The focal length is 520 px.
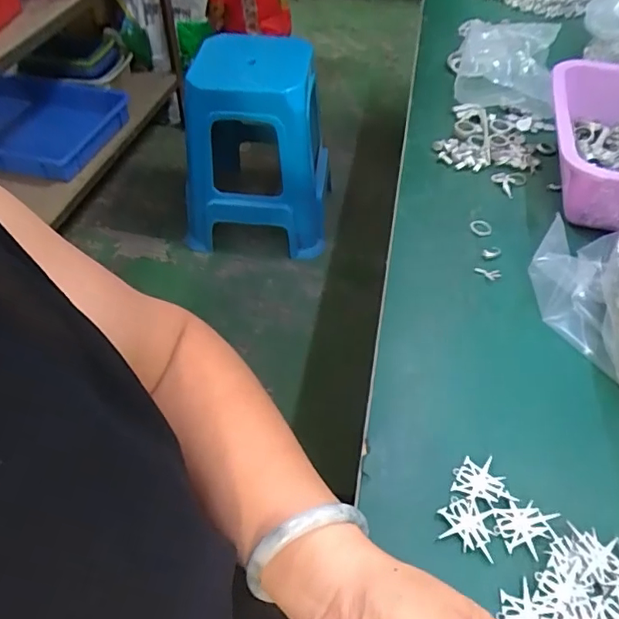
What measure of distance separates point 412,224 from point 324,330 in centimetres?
86.6

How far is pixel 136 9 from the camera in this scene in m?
1.528

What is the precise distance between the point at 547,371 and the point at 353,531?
22.8 centimetres

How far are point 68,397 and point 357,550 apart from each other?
5.88 inches

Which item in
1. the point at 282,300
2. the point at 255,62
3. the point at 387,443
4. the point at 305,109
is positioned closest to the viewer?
the point at 387,443

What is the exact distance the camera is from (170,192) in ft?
5.232

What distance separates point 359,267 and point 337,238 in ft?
0.398

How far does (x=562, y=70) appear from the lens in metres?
0.588

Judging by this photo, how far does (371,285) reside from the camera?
5.042 feet

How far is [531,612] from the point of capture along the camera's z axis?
29.6cm

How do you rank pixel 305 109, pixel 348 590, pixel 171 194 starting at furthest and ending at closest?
pixel 171 194 → pixel 305 109 → pixel 348 590

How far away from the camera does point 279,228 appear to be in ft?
4.712

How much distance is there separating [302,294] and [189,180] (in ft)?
1.444

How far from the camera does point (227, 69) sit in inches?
45.95

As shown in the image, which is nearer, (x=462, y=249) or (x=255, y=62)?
(x=462, y=249)

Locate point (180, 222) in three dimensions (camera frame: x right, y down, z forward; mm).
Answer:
(-381, -257, 1543)

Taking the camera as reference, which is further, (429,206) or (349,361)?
(349,361)

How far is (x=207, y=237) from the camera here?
59.05 inches

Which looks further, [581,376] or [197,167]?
[197,167]

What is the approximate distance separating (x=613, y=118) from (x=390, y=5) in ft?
6.990

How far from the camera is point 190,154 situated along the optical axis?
1377mm

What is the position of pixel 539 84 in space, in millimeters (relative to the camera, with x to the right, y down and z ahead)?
(275, -269, 623)

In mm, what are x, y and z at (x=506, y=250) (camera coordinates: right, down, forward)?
(187, -56, 494)
